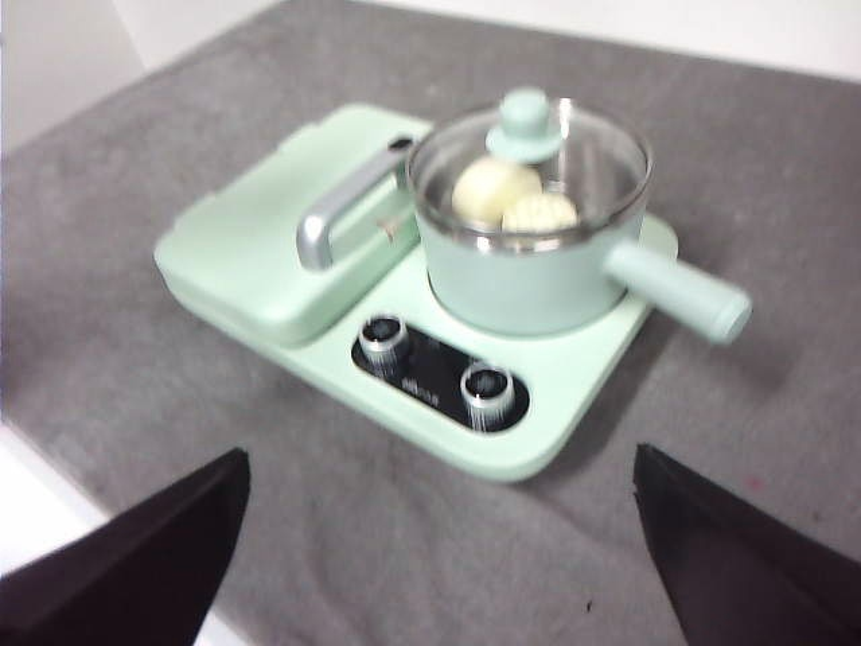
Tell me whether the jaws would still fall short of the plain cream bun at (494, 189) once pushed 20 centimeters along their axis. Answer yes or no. yes
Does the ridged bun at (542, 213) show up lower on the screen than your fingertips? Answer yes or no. no
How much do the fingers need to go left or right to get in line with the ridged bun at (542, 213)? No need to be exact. right: 7 centimeters
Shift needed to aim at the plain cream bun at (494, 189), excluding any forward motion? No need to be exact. right: 4 centimeters and up: 1 centimeter
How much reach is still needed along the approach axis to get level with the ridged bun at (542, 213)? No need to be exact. 29 centimeters
